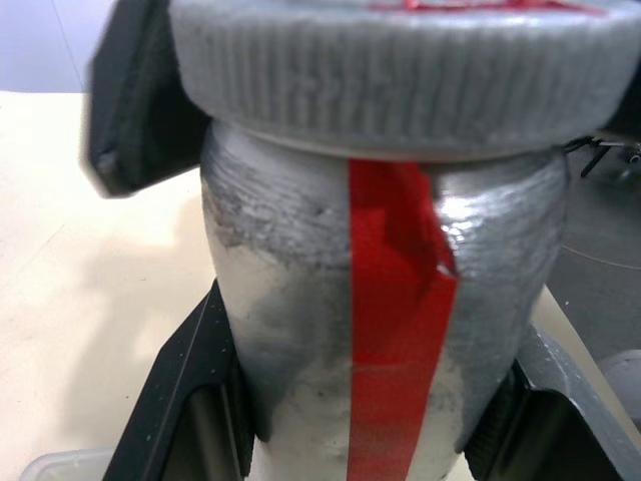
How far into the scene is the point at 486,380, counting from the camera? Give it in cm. 5.8cm
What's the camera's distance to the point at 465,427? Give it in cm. 6.3cm
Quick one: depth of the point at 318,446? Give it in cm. 6.2cm
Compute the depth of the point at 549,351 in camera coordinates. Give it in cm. 6.4cm
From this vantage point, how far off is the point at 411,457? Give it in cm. 6.3cm
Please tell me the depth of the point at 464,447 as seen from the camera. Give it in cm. 6.9cm
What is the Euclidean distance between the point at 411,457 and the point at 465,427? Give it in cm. 1.0cm
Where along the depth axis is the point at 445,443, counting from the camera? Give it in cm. 6.3cm
